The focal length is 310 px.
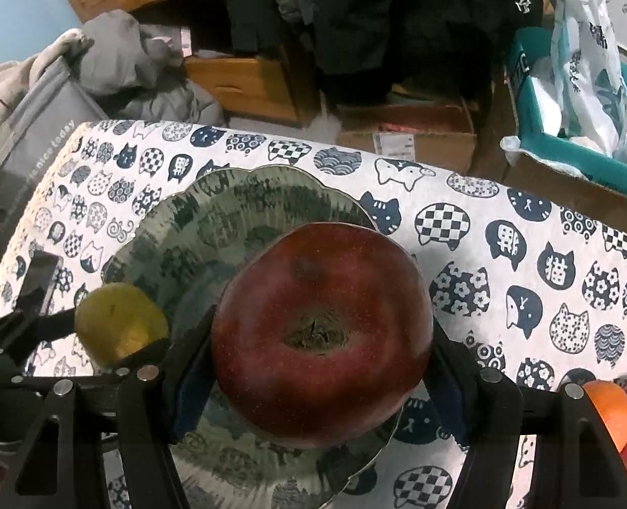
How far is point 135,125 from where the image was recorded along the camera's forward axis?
334 mm

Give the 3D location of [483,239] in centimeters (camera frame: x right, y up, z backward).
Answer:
(11.6, 0.8, -19.2)

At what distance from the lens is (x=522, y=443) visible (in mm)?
147

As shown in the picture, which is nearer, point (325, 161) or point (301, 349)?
point (301, 349)

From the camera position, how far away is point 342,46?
0.353 meters

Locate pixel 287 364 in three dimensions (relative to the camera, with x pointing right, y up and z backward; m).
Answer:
(-0.007, -0.027, -0.074)

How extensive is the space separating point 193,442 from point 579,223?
0.347m

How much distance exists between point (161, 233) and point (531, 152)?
409mm

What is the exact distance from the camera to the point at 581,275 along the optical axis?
0.174m

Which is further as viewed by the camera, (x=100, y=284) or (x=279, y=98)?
(x=279, y=98)

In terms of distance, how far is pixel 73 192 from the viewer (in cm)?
32.9

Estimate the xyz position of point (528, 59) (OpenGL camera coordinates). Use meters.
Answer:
(0.333, 0.294, -0.324)

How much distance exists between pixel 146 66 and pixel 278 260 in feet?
2.400

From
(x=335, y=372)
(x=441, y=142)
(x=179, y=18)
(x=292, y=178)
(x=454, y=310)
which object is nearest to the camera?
(x=335, y=372)

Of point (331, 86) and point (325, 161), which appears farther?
point (331, 86)

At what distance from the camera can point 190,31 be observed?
2.177ft

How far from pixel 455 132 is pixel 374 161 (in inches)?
14.12

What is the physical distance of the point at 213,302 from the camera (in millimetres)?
243

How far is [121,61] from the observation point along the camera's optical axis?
1.631 feet

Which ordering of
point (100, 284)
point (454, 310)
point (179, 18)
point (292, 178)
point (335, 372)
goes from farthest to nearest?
1. point (179, 18)
2. point (100, 284)
3. point (292, 178)
4. point (454, 310)
5. point (335, 372)

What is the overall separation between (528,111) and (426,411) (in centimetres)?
34.5

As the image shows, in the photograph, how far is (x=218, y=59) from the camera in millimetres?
653

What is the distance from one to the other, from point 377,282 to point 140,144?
35.9 centimetres
